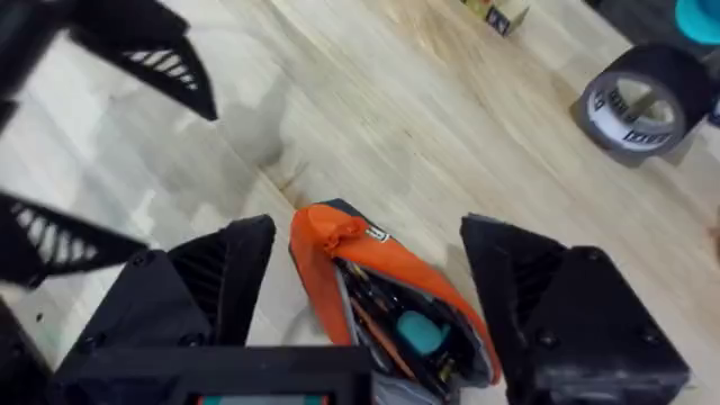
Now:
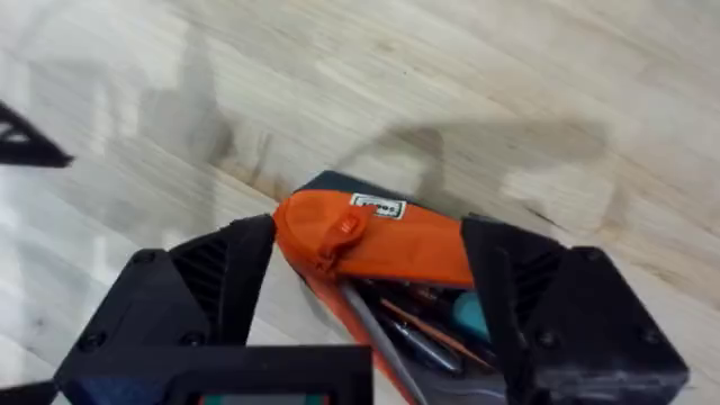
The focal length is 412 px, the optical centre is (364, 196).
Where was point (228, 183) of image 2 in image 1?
[266, 185]
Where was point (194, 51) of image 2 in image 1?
[278, 89]
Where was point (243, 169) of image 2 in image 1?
[280, 178]
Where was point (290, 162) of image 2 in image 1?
[315, 185]
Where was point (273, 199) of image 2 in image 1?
[293, 207]
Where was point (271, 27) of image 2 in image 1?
[337, 94]
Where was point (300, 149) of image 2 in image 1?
[326, 178]
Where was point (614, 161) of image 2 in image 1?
hidden
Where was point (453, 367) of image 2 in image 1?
[384, 363]
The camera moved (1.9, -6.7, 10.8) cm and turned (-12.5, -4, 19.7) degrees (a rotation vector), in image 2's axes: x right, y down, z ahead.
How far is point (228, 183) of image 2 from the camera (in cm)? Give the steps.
In image 1: (266, 185)
Lens distortion: small
Without the rotation = (266, 185) rotated by (12.5, 4, -19.7) degrees = (280, 125)
Shift in y = 125 - 183 = -58 px
Pixels from centre = 125 - 196 = -71 px
Depth = (focal length * move down - pixels from centre * move ahead) / shift = (412 * (-6.7) - (-71) * 10.8) / (-58) = (-2760.4 - (-766.8)) / (-58) = -1993.6 / (-58) = 34.4 cm
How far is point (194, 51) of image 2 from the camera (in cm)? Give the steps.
In image 1: (278, 89)
Lens distortion: small
Without the rotation = (278, 89) rotated by (12.5, 4, -19.7) degrees = (253, 24)
Shift in x = 253 - 194 = 59 px
Pixels from centre = 253 - 364 = -111 px
Depth = (focal length * move right - pixels from centre * move ahead) / shift = (412 * 1.9 - (-111) * 10.8) / 59 = (782.8 - (-1198.8)) / 59 = 1981.6 / 59 = 33.6 cm
